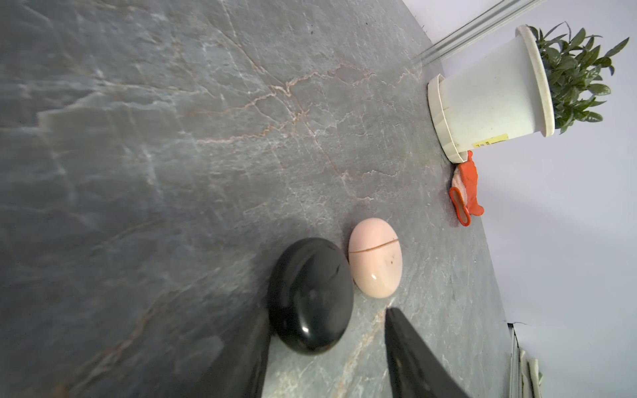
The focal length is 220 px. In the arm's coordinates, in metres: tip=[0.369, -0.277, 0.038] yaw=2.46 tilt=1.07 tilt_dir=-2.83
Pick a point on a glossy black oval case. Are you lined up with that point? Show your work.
Glossy black oval case: pixel (310, 296)
Where the gripper would land if it went straight down: (319, 325)
Error right in the picture ~ -0.005 m
Error up in the picture ~ 0.010 m
Picture right, in the arm's axes = (cos(yaw), sin(yaw)) = (cos(2.46), sin(2.46)) = (-0.777, 0.630)
Picture up, in the arm's axes = (-sin(yaw), cos(yaw)) = (-0.630, -0.777)
Move = error right * picture right + error up * picture up = -0.005 * (-0.777, 0.630) + 0.010 * (-0.630, -0.777) = (-0.002, -0.011) m
New position = tip + move = (0.369, -0.277) + (-0.002, -0.011) = (0.367, -0.288) m
Distance to move = sqrt((-0.002)**2 + (-0.011)**2) = 0.011 m
Lined up (within 0.02 m)? 0.011 < 0.02, so yes
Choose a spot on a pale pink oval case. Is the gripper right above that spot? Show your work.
Pale pink oval case: pixel (375, 256)
Where the gripper would land if it went straight down: (319, 325)
Error right in the picture ~ 0.051 m
Error up in the picture ~ 0.030 m
Picture right, in the arm's axes = (cos(yaw), sin(yaw)) = (cos(2.46), sin(2.46)) = (-0.777, 0.630)
Picture up, in the arm's axes = (-sin(yaw), cos(yaw)) = (-0.630, -0.777)
Move = error right * picture right + error up * picture up = 0.051 * (-0.777, 0.630) + 0.030 * (-0.630, -0.777) = (-0.059, 0.009) m
New position = tip + move = (0.369, -0.277) + (-0.059, 0.009) = (0.310, -0.268) m
Distance to move = sqrt((-0.059)**2 + 0.009**2) = 0.060 m
Lined up (within 0.02 m)? 0.060 >= 0.02, so no
